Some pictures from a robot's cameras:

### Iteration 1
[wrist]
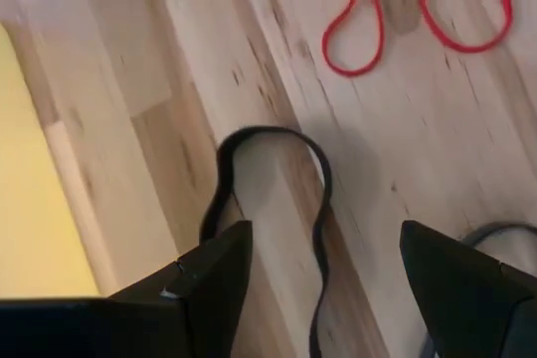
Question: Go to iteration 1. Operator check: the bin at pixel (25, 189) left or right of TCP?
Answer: Left.


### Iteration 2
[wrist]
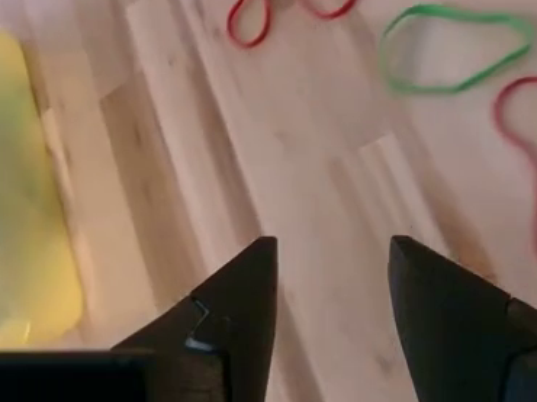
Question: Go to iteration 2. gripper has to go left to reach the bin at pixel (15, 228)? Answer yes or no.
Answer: yes

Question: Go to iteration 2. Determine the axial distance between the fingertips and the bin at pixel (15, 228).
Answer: 164 mm along the approach axis.

